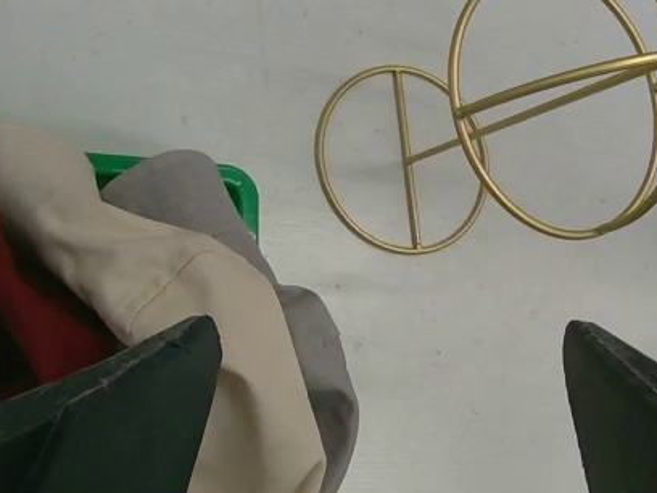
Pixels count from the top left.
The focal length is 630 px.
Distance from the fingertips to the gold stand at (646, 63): 17.3 centimetres.
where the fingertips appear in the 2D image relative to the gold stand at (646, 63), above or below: Below.
